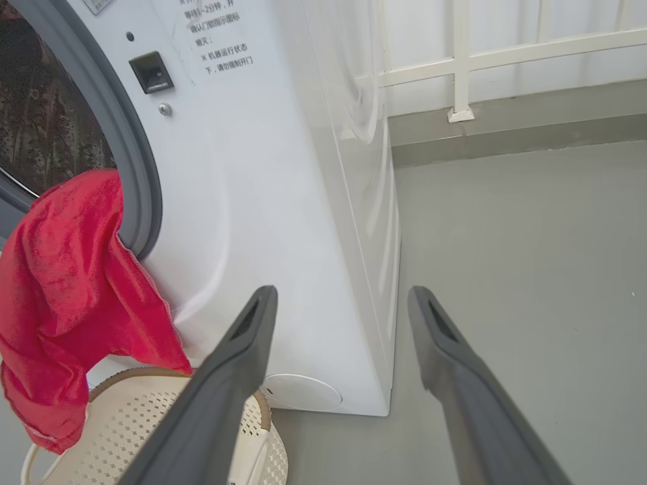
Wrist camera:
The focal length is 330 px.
* **measured depth of the surface at (39, 246):** 14 inches.
* **the surface at (54, 237) distance from the surface at (601, 450):** 26 inches.
* **the surface at (425, 419) vs the surface at (320, 186) nearer:** The surface at (320, 186).
* **the surface at (286, 334) camera depth:** 14 inches.
